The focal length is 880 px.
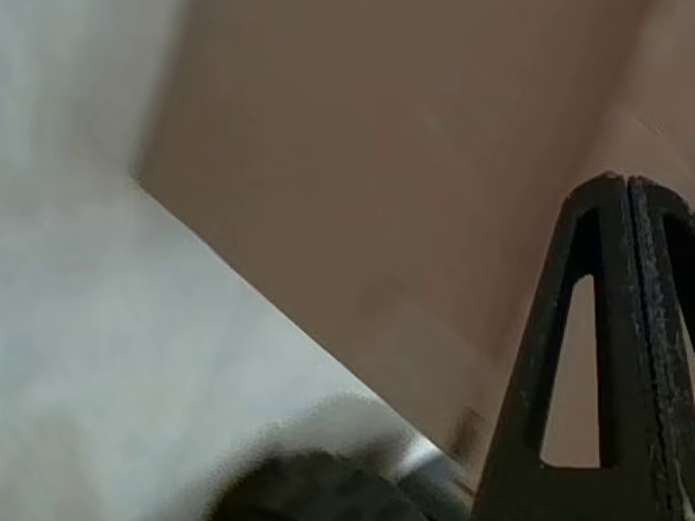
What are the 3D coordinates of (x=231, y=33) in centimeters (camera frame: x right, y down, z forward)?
(-2.9, -5.9, 23.7)

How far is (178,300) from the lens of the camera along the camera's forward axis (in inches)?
13.92

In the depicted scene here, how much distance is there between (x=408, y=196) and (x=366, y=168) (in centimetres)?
1.4

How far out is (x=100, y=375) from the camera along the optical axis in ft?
1.141

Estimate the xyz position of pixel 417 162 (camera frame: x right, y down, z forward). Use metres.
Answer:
(0.017, -0.023, 0.208)

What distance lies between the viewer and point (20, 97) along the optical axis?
23.4 centimetres

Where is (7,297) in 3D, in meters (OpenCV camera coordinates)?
(-0.095, 0.010, 0.282)

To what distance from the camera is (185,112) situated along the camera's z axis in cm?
25.5

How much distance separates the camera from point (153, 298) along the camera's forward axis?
1.111 feet

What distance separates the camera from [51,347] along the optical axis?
31.5cm

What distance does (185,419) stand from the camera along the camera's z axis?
0.425m

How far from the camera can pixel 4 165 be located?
0.245 m

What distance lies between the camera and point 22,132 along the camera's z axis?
0.242 meters
